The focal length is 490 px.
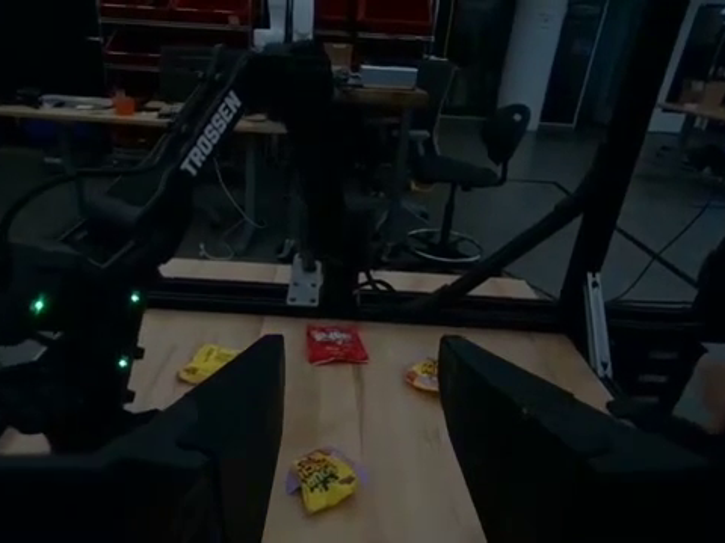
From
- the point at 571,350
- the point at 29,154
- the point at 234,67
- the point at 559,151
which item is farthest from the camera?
the point at 559,151

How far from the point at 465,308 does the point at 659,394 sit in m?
0.362

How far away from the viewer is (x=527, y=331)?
2.627 feet

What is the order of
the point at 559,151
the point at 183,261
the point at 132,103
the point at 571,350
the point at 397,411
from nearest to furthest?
1. the point at 397,411
2. the point at 571,350
3. the point at 183,261
4. the point at 132,103
5. the point at 559,151

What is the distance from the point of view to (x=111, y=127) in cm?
305.0

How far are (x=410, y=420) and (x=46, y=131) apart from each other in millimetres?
4122

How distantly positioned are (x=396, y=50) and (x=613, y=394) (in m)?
4.241

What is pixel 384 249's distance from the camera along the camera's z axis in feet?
9.905

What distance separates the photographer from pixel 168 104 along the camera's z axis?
310.7 centimetres

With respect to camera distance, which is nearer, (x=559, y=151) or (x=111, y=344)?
(x=111, y=344)

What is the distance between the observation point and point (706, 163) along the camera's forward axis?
199.69 inches

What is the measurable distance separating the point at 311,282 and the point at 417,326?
18.7 cm

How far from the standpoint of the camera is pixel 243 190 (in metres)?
3.353

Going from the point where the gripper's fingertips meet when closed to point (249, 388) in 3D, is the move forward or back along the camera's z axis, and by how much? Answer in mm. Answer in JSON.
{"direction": "back", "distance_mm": 34}

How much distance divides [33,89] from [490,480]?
12.088ft

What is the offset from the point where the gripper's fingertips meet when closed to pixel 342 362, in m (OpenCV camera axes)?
(-0.030, 0.106, 0.562)

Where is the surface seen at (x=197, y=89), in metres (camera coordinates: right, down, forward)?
(-0.165, -0.181, 0.474)

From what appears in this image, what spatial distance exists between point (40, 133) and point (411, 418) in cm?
413.3

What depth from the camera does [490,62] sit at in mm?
5146

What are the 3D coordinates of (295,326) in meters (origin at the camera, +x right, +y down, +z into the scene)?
(-0.104, 0.085, 0.744)

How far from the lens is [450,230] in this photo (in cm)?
326.2

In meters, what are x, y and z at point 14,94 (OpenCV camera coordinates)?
(-2.293, -1.172, 3.023)

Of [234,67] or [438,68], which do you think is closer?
[234,67]

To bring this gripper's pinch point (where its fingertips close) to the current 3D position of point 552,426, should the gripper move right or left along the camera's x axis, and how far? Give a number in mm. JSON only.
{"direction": "right", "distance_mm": 24}

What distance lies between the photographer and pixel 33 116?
260.9 centimetres

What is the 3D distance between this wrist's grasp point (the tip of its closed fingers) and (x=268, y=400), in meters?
0.033

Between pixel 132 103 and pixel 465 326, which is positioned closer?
pixel 465 326
